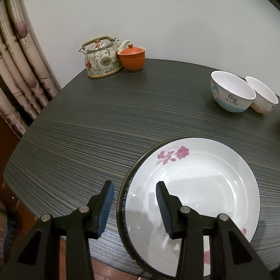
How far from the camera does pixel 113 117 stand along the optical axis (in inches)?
10.13

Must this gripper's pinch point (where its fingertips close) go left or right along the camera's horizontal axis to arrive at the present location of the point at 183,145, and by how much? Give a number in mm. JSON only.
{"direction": "right", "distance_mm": 57}

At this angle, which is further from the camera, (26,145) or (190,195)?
(26,145)

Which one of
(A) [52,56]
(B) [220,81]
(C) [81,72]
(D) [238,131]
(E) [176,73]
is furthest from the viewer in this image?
(A) [52,56]

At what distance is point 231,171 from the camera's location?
0.14m

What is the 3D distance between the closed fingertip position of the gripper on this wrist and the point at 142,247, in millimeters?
67

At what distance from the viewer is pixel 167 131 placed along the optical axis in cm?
22.3

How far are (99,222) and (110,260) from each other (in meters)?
0.12

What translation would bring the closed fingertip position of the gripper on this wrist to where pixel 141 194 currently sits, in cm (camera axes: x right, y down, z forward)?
(0.7, 1.4, 0.3)

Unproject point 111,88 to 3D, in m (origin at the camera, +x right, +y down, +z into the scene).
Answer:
(-0.074, -0.137, 0.326)

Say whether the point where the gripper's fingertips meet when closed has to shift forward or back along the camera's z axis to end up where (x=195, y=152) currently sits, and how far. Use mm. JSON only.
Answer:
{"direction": "forward", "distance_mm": 25}

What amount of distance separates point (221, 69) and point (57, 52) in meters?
0.76

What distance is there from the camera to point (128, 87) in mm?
317

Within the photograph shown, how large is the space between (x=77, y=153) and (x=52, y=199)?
0.09m

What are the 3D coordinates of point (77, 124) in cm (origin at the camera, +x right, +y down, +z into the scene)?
(-13.1, -3.3, 25.8)

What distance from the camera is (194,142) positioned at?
0.15 m

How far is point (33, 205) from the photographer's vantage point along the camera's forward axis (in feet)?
0.53

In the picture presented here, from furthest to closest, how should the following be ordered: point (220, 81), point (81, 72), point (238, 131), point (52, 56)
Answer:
point (52, 56), point (81, 72), point (220, 81), point (238, 131)

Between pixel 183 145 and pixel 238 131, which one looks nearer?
pixel 183 145

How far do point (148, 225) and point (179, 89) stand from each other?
28.7 cm

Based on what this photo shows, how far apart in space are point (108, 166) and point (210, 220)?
16.2 centimetres

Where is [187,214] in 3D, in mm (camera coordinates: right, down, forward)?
(29, 44, 68)

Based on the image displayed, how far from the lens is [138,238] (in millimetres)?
102

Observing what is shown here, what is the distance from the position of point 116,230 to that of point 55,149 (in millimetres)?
190

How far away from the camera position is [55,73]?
0.61 metres

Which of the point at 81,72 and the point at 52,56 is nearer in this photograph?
the point at 81,72

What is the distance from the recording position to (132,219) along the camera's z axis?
0.369ft
